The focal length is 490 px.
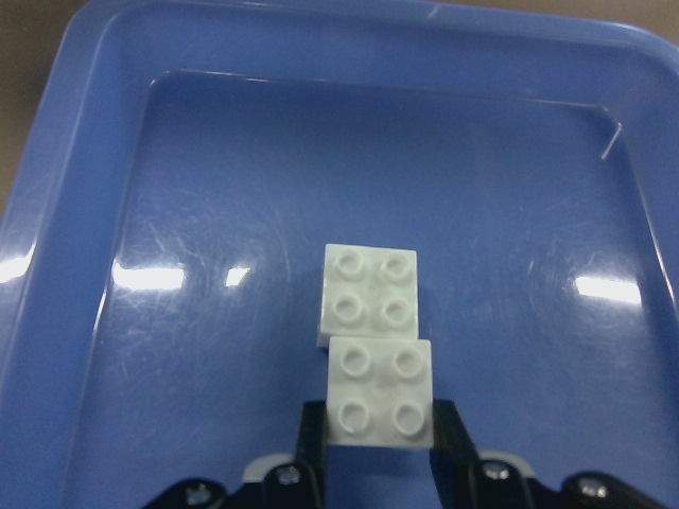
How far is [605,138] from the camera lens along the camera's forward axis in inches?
9.10

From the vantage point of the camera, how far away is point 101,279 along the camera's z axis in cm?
17.7

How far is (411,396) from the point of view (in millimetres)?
152

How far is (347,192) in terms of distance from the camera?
20.5 centimetres

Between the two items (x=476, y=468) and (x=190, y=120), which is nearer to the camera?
(x=476, y=468)

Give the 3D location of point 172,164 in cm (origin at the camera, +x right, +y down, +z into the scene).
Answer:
(-6.9, -3.7, 20.1)

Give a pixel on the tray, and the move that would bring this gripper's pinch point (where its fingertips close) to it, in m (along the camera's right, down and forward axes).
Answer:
(74, 317), offset (-0.100, -0.037, 0.003)

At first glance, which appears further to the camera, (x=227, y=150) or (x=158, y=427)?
(x=227, y=150)

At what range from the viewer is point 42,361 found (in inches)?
5.85

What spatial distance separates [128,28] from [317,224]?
110 millimetres

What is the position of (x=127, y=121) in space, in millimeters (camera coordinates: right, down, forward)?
(-88, -55, 203)

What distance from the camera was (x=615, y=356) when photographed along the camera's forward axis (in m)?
0.19

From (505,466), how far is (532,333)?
0.08 m

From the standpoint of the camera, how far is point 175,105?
0.21 metres

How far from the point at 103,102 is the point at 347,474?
162mm

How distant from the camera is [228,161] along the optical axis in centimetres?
20.5

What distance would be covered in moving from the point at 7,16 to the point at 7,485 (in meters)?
0.21

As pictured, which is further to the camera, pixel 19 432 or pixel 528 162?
pixel 528 162

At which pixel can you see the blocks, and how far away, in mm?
[373, 345], 158 mm
